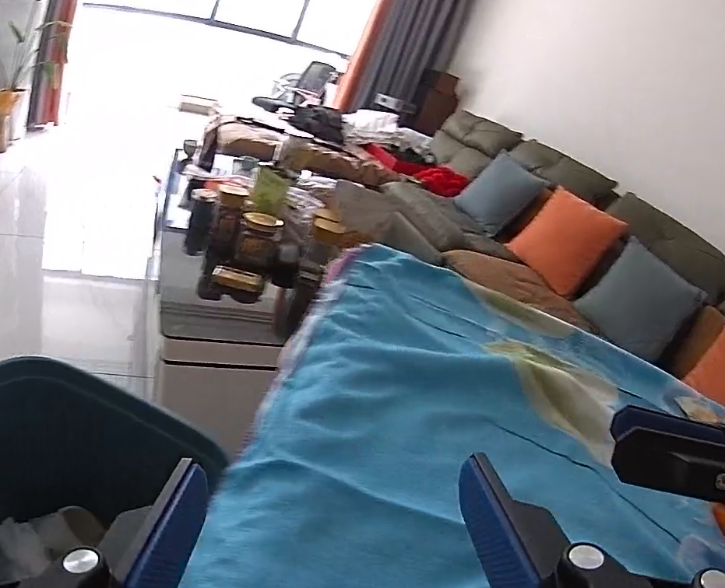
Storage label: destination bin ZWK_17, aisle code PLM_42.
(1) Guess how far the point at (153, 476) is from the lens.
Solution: 0.26 meters
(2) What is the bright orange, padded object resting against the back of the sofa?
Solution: It is a cushion.
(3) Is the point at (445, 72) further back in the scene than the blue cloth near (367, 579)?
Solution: yes
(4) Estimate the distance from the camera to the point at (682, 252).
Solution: 1.53 meters
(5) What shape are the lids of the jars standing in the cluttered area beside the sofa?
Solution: The lids are round.
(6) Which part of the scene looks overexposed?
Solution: The area by the large window and the floor in front of it is washed out by bright light.
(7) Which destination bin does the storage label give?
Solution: Bin ZWK_17
